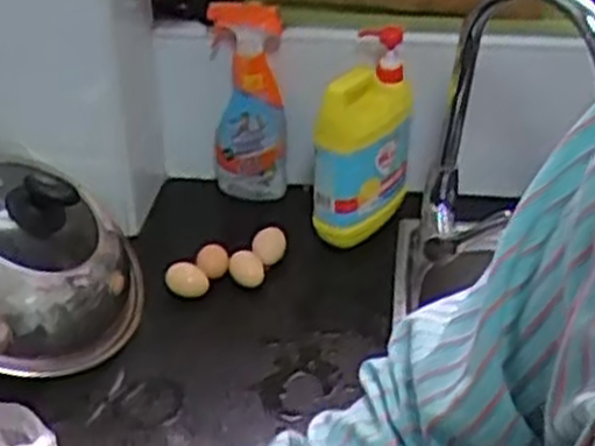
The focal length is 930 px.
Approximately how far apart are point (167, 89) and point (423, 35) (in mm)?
324

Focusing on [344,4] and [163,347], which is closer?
[163,347]

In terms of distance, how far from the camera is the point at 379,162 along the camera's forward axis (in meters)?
1.140

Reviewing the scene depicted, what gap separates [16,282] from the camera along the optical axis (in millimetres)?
970

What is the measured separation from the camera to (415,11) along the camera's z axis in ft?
3.893

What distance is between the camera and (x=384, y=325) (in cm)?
105.8

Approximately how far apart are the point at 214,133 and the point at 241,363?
1.184 feet

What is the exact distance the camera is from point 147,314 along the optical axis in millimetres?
1102

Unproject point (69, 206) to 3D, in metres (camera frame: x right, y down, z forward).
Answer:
(-0.253, -0.018, 1.019)

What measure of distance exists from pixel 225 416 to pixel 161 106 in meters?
0.421

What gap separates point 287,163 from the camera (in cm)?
127.4

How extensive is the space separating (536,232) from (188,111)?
869 mm

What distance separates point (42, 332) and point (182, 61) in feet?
1.308

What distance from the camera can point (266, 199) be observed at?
50.90 inches

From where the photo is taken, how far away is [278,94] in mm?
1203

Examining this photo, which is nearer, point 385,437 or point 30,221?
point 385,437

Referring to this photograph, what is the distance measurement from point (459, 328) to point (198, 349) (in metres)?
0.683

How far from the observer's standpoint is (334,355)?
3.360ft

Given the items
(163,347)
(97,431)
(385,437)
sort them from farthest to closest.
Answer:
1. (163,347)
2. (97,431)
3. (385,437)

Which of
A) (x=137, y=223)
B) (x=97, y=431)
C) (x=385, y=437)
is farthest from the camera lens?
(x=137, y=223)

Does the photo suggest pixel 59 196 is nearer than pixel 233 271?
Yes

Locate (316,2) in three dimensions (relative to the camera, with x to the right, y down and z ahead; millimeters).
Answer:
(23, -278, 1184)

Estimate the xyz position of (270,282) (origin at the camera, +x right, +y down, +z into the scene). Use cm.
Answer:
(-3.3, 7.4, 115.8)
